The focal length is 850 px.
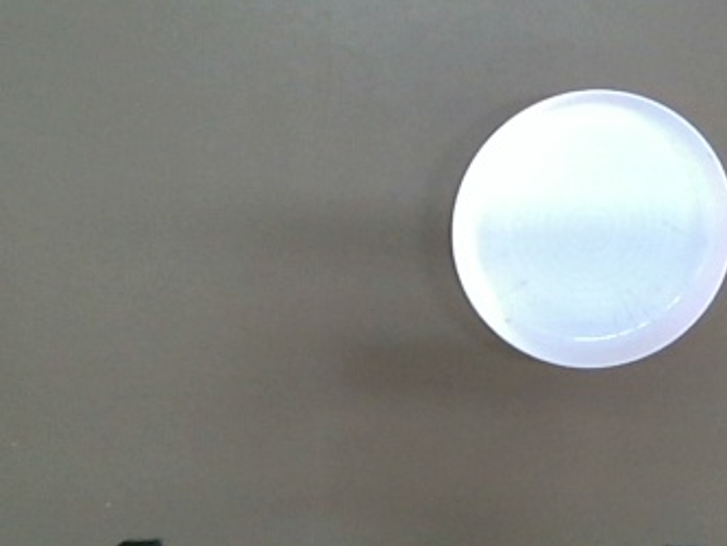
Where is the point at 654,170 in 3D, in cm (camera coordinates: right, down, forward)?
(19.2, -6.8, 53.7)

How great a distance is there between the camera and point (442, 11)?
532 mm

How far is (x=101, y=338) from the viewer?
1.993ft

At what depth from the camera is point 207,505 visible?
2.066 feet

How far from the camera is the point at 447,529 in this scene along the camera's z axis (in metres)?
0.61

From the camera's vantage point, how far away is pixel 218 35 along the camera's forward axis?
55.1cm

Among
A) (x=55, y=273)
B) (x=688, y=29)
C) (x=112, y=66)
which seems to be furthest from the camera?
(x=55, y=273)

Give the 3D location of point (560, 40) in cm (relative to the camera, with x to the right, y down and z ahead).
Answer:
(12.6, -15.0, 52.8)

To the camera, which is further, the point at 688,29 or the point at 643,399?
the point at 643,399

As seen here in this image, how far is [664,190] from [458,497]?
263mm

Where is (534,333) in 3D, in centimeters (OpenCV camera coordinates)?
(11.7, 4.2, 56.7)

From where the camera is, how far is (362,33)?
54.1 centimetres

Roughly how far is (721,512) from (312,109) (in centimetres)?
40.9

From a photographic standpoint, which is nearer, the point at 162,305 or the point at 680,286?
the point at 680,286

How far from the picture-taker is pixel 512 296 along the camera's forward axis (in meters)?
0.57

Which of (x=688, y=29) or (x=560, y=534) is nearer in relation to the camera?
(x=688, y=29)

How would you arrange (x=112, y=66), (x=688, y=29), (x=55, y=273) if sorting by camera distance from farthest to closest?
1. (x=55, y=273)
2. (x=112, y=66)
3. (x=688, y=29)

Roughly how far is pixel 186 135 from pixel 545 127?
23.5cm

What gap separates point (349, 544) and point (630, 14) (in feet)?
1.38

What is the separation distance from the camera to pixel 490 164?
1.790ft

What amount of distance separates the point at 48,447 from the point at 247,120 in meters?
0.28

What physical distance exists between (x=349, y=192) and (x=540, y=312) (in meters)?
0.15

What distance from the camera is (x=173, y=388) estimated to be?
0.61 m
